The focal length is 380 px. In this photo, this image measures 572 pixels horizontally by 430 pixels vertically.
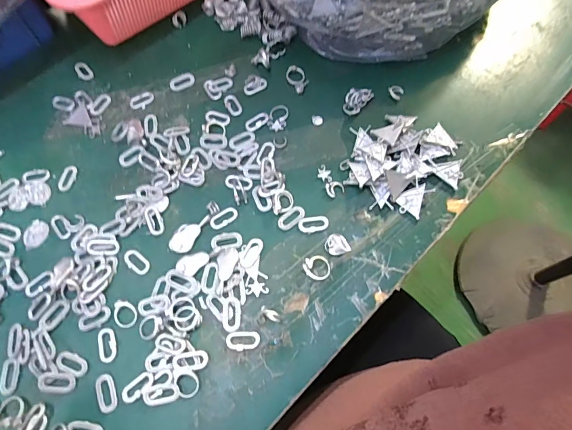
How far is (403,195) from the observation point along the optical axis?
349 mm

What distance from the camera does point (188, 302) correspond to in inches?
12.38

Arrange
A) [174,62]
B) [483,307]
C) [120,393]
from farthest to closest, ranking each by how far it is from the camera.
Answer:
[483,307]
[174,62]
[120,393]

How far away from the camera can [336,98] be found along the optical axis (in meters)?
0.397

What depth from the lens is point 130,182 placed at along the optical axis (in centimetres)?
36.5

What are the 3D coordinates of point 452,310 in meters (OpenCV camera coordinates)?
(0.444, 0.256, 1.036)

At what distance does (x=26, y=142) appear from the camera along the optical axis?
1.265 ft

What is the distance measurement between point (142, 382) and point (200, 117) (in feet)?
0.825

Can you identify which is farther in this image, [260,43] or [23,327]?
[260,43]

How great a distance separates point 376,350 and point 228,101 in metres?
0.337

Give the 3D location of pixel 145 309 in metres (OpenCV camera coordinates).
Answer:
(-0.117, 0.079, 0.315)

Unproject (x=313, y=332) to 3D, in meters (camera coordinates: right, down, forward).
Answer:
(0.022, 0.094, 0.308)

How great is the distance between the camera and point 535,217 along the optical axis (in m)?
1.159

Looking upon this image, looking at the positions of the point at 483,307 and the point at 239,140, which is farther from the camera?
the point at 483,307

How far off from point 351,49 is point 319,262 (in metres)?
0.232

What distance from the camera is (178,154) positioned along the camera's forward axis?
14.63 inches

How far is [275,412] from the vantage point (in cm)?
28.6

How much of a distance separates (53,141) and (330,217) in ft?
0.956

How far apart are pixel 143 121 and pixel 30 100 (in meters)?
0.135

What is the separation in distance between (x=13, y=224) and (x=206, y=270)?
0.191m

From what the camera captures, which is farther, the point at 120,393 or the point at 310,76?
the point at 310,76

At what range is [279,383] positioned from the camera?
0.960 feet

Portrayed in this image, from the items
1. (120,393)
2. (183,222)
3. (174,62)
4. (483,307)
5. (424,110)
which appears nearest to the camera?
(120,393)
